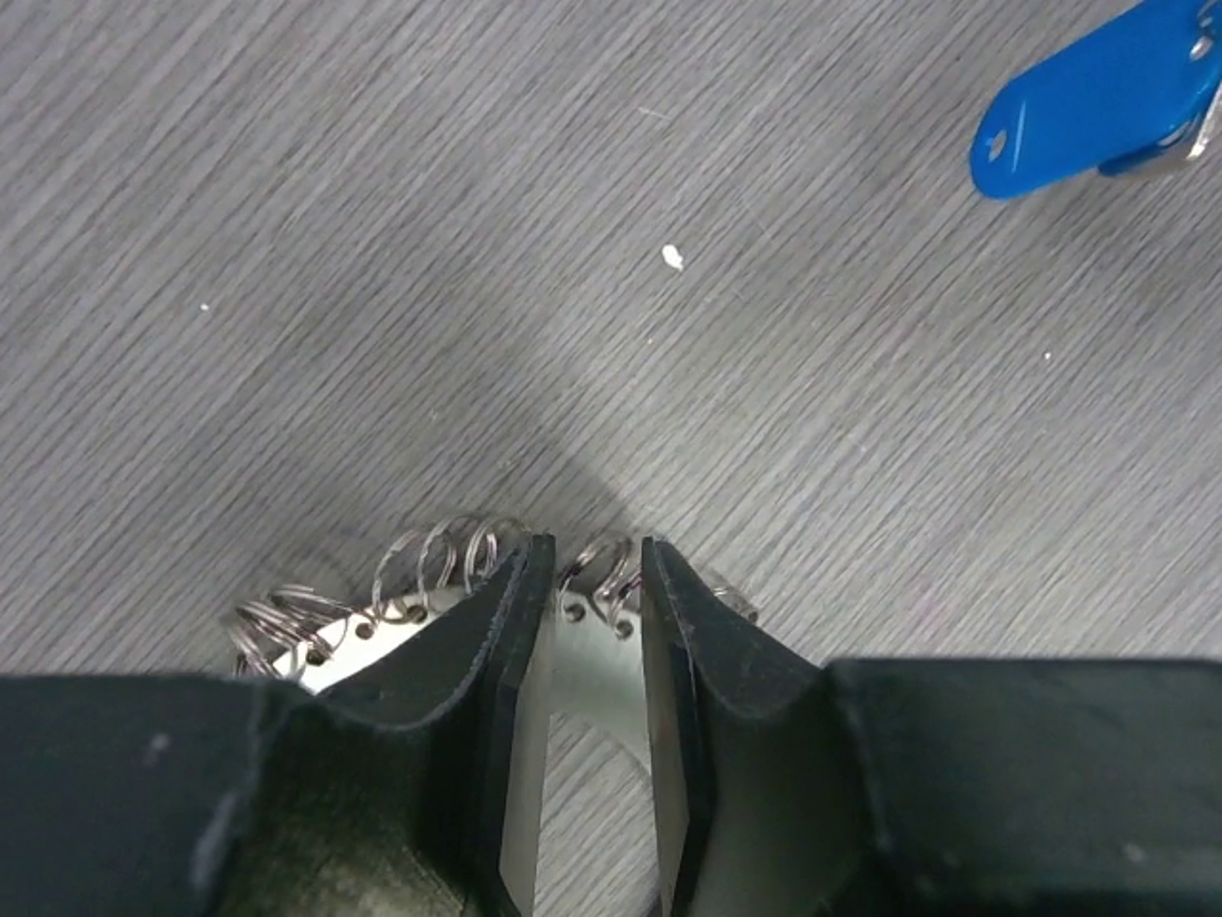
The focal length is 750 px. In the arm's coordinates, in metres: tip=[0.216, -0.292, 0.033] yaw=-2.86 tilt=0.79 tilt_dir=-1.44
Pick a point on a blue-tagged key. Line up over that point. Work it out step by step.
Blue-tagged key: pixel (1121, 104)
Where the gripper would land: (584, 537)
Gap right in the picture ≈ 0.074 m
Gap up in the picture ≈ 0.076 m
Picture right, in the arm's axes = (cos(yaw), sin(yaw)) = (cos(-2.86), sin(-2.86)) = (-0.961, -0.278)
Picture up, in the arm's axes = (-sin(yaw), cos(yaw)) = (0.278, -0.961)
Move = gap right * picture right + gap up * picture up = 0.074 * (-0.961, -0.278) + 0.076 * (0.278, -0.961) = (-0.050, -0.094) m
Target = tip + move = (0.216, -0.292) + (-0.050, -0.094) = (0.166, -0.386) m
Length of the move = sqrt((-0.050)^2 + (-0.094)^2) = 0.106 m
Lined up already (within 0.02 m)? 0.106 >= 0.02, so no
